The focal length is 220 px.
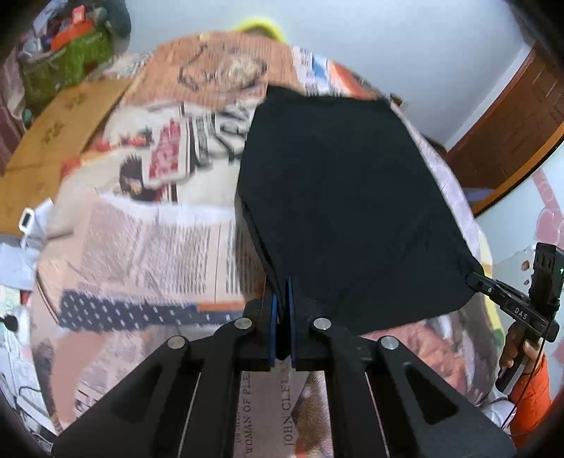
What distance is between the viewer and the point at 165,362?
5.4cm

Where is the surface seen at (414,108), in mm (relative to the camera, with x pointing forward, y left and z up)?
(1422, -1153, 1041)

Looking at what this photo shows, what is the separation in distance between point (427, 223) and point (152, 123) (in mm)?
455

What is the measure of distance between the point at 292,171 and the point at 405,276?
0.538ft

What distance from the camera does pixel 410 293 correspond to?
176mm

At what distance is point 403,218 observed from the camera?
0.748 ft

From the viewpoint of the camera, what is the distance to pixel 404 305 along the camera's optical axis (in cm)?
16.9

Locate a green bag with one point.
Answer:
(67, 63)

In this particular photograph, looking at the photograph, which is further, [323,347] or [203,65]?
[203,65]

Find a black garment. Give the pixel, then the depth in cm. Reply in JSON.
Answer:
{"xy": [345, 197], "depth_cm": 23.1}

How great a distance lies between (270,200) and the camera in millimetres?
209

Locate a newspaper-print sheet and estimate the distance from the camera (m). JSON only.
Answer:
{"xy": [148, 247], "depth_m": 0.178}

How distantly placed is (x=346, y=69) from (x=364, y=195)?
0.592 m

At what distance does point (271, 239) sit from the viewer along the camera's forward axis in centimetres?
18.0

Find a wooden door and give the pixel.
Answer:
(511, 130)

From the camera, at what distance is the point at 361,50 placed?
3.338 ft

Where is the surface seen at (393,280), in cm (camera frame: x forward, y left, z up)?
(18.1, -10.4, -5.0)

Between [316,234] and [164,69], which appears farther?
[164,69]

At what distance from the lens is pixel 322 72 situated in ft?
1.691

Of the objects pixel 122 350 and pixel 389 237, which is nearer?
pixel 122 350
